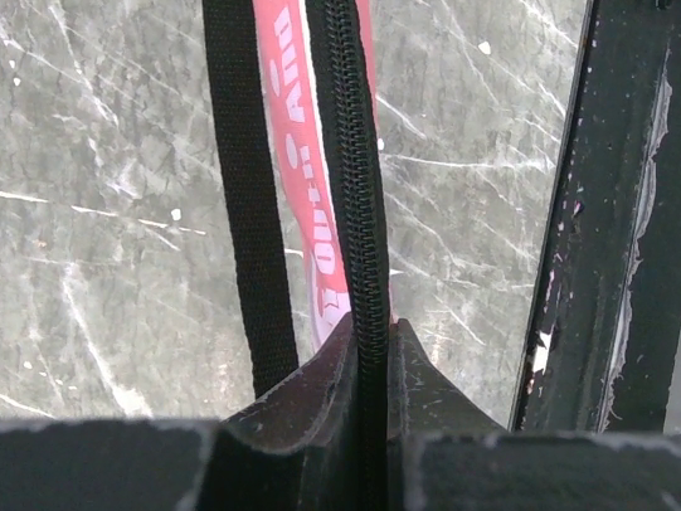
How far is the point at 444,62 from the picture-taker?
38.3cm

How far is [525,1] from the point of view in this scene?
389 millimetres

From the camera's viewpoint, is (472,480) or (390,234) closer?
(472,480)

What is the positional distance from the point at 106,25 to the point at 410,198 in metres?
0.223

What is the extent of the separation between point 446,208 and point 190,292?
0.182 metres

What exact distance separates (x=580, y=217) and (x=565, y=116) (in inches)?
3.01

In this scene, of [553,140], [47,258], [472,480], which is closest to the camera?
[472,480]

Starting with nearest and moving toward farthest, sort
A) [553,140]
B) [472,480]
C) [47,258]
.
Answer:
[472,480], [47,258], [553,140]

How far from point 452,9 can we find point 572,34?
95mm

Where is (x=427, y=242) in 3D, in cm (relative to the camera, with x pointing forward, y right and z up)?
(38.1, 6.2, 0.9)

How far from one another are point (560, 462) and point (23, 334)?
1.264ft

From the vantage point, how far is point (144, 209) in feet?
1.189

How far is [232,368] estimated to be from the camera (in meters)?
0.367

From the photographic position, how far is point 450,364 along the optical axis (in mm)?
383

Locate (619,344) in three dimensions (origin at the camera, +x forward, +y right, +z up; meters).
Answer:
(0.392, 0.213, -0.068)

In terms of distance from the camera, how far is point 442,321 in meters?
0.382

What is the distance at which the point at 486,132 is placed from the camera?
1.266ft

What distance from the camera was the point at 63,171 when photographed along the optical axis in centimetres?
35.8

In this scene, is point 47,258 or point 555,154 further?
point 555,154

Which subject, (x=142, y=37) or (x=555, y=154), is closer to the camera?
(x=142, y=37)

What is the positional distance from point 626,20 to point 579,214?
0.155 meters

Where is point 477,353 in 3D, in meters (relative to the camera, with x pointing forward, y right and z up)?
(0.385, 0.100, -0.071)

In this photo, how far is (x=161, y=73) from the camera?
0.364 meters
